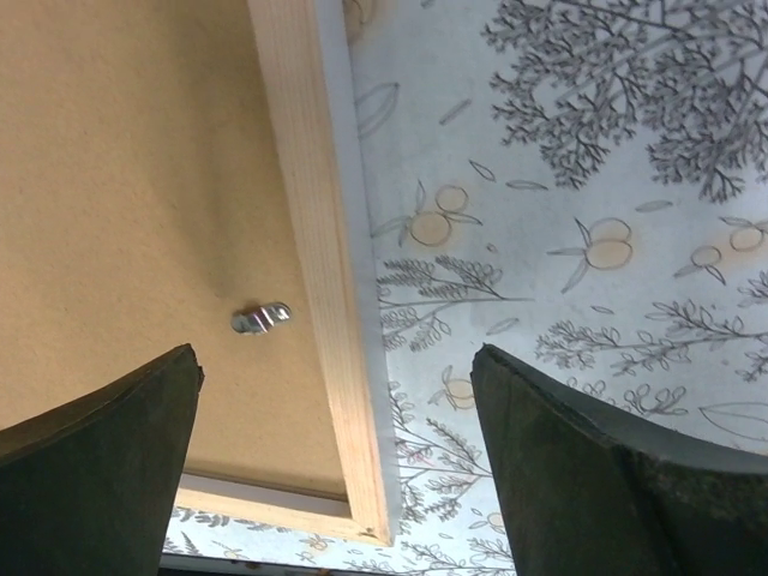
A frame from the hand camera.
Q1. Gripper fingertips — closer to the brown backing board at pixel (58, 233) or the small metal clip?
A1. The small metal clip

